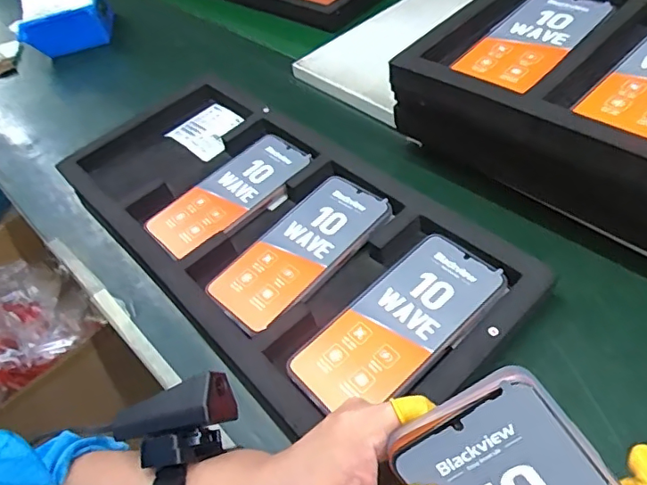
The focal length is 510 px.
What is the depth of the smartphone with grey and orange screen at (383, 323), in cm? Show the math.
Endpoints: (315, 403), (477, 257)
True size ≈ 16.7 cm
Size in the image = √((477 - 315)² + (403 - 257)²) = 218 px
Depth = focal length × true size / size in the image = 510 × 16.7 / 218 = 39.1 cm
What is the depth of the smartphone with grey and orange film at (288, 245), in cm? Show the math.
Endpoints: (228, 315), (369, 192)
True size ≈ 16.8 cm
Size in the image = √((369 - 228)² + (315 - 192)²) = 187 px
Depth = focal length × true size / size in the image = 510 × 16.8 / 187 = 45.8 cm
